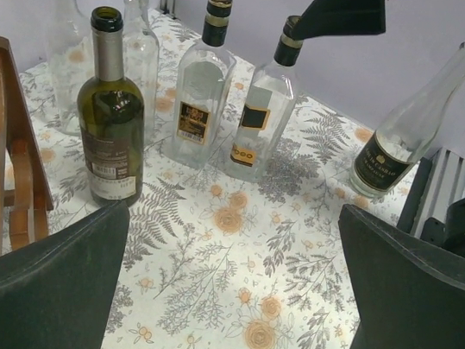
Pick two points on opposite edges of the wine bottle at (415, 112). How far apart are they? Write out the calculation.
Physical span: about 6.4 cm
Edges: (403, 102), (438, 129)
Span in pixels = sqrt((438 - 403)^2 + (129 - 102)^2) = 44 px
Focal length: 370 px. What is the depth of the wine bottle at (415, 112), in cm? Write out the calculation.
Distance = focal length * physical span / span in pixels = 370 * 6.4 / 44 = 53.8 cm
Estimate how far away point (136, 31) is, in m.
0.47
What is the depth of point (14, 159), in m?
0.39
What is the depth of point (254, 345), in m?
0.47
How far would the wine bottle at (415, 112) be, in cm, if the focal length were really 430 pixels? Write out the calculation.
Distance = focal length * physical span / span in pixels = 430 * 6.4 / 44 = 62.5 cm
